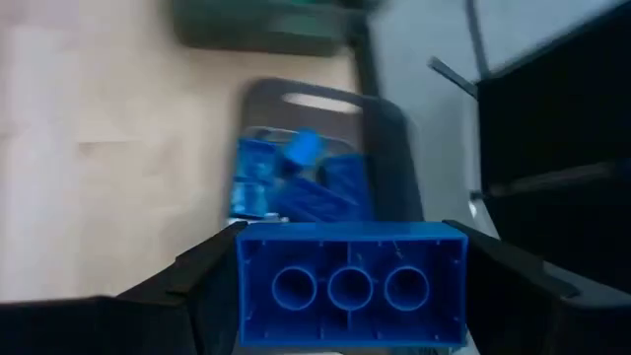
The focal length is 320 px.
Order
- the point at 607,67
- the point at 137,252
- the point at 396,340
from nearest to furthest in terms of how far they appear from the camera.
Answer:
the point at 396,340, the point at 137,252, the point at 607,67

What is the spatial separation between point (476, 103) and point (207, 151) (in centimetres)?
156.2

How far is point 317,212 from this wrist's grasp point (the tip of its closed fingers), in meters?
0.156

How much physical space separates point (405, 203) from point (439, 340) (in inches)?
7.14

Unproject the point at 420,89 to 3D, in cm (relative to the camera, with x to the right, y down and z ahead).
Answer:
(45.8, -40.4, 143.9)

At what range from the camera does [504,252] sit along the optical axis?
3.12 inches

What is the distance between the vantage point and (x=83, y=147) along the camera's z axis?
25.4 centimetres

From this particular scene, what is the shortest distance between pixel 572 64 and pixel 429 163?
0.595 meters

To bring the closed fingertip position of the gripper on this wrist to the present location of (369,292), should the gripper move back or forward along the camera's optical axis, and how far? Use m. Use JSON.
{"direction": "back", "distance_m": 0.032}

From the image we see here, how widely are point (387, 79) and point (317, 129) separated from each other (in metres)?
1.196

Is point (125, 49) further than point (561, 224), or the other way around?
point (561, 224)

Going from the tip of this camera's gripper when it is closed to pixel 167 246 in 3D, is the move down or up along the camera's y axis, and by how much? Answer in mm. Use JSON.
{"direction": "down", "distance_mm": 37}

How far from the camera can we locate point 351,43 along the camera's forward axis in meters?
0.310

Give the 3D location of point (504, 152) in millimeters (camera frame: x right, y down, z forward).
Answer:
(779, -111, 1334)

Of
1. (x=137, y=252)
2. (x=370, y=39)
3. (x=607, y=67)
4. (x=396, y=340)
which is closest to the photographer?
(x=396, y=340)

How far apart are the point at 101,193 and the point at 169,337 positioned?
0.805ft

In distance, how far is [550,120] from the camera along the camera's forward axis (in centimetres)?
115.5

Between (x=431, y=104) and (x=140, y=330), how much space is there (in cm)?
153.7

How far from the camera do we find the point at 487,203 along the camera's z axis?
4.627 feet

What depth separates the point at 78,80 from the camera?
0.262 meters

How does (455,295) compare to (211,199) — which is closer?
(455,295)

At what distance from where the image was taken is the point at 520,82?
1309mm

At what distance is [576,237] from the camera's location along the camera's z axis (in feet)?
3.623

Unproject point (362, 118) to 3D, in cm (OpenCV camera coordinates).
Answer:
(3.9, -5.3, 28.5)

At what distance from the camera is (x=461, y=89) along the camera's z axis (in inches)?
60.07

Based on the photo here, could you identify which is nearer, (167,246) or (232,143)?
(167,246)

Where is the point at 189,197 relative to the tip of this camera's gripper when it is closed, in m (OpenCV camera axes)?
(-0.121, -0.002, 0.164)
